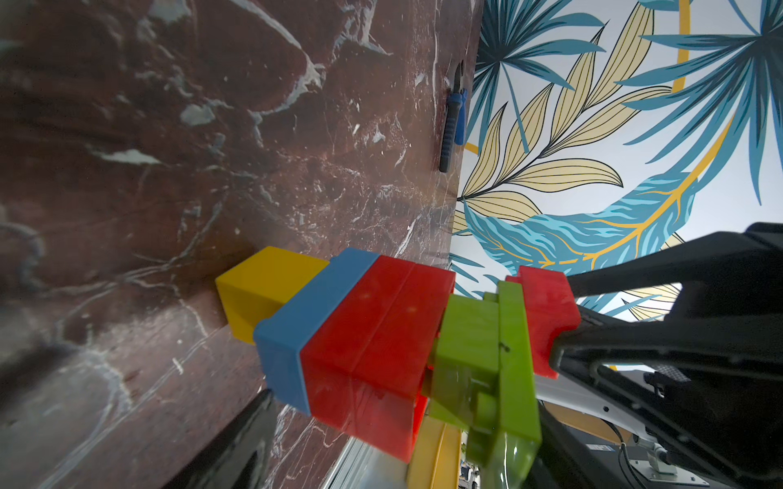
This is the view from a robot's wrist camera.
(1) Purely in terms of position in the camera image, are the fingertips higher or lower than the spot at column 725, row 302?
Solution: Lower
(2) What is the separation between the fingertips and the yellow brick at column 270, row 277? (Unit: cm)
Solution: Approximately 6.9 centimeters
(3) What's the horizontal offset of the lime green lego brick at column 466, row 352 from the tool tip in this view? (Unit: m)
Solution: 0.023 meters right
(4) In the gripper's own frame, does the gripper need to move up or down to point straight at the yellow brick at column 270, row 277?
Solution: Up
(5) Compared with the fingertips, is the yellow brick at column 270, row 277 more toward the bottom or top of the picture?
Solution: Top
